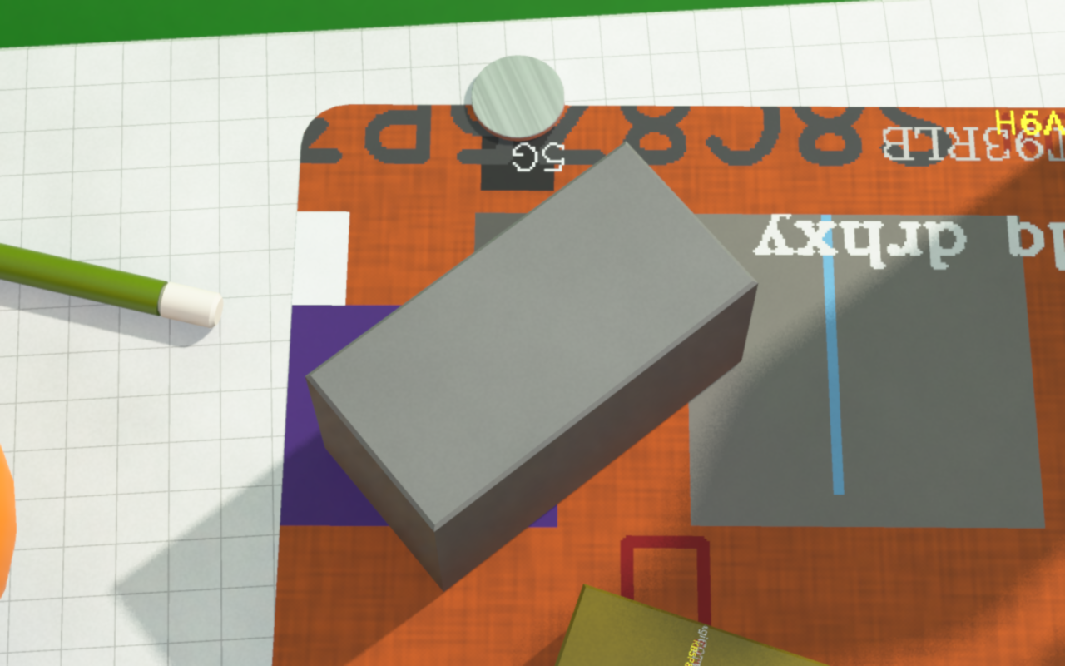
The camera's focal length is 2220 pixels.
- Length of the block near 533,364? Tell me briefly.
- Maybe 9.5 cm.
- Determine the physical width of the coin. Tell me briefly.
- About 2.3 cm across.
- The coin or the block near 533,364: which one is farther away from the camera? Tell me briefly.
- I think the coin.
